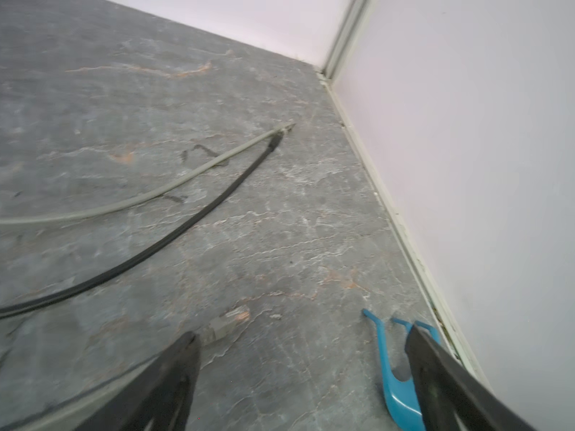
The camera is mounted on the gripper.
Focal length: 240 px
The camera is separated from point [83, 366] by 16 centimetres.
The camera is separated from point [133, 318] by 18 centimetres.
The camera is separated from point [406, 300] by 27 centimetres.
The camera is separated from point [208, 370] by 18 centimetres.
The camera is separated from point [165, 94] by 31 centimetres.
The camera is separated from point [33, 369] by 15 centimetres.
